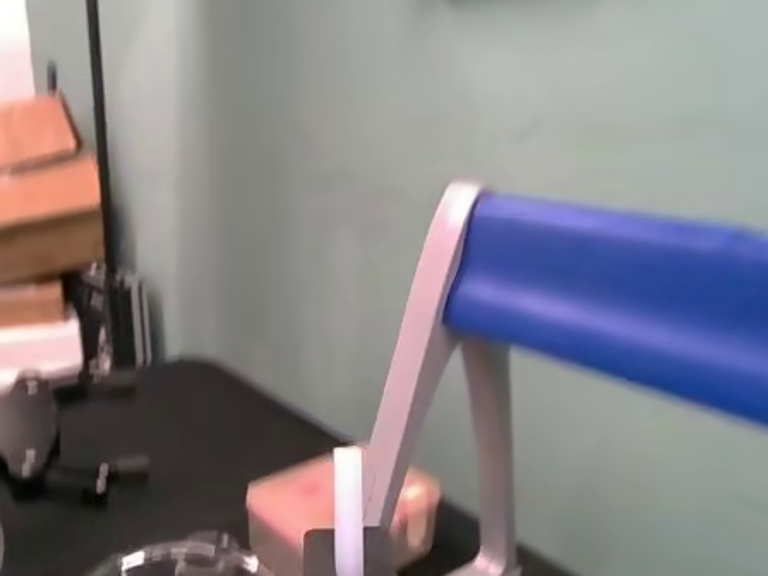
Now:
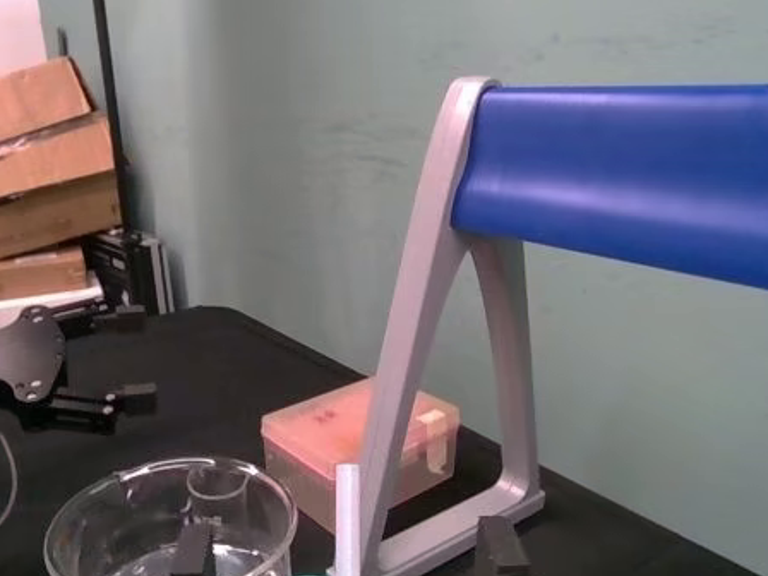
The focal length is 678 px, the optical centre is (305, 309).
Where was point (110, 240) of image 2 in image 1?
[90, 275]
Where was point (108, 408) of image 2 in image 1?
[102, 482]
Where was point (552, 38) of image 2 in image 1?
[535, 118]
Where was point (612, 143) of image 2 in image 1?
[598, 266]
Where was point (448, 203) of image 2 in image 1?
[440, 303]
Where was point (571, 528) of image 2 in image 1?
out of view
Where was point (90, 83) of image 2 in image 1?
[78, 119]
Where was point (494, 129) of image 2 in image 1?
[486, 238]
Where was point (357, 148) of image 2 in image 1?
[343, 205]
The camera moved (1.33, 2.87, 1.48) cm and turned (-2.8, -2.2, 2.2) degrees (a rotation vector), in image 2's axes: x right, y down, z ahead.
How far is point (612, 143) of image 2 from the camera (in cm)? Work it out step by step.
In image 1: (598, 266)
Lens distortion: small
Without the rotation = (598, 266) rotated by (2.8, 2.2, -2.2) degrees = (628, 220)
Shift in y = 220 - 143 = 77 px
Pixels from centre = 220 - 309 = -89 px
Depth = (focal length · move down - pixels from centre · move ahead) / shift = (678 · 2.87 - (-89) · 1.48) / 77 = (1945.86 - (-131.72)) / 77 = 2077.58 / 77 = 27.0 cm
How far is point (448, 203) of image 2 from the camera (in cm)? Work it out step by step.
In image 1: (440, 303)
Lens distortion: small
Without the rotation = (440, 303) rotated by (2.8, 2.2, -2.2) degrees = (467, 264)
Shift in y = 264 - 203 = 61 px
Pixels from centre = 264 - 309 = -45 px
Depth = (focal length · move down - pixels from centre · move ahead) / shift = (678 · 2.87 - (-45) · 1.48) / 61 = (1945.86 - (-66.6)) / 61 = 2012.46 / 61 = 33.0 cm
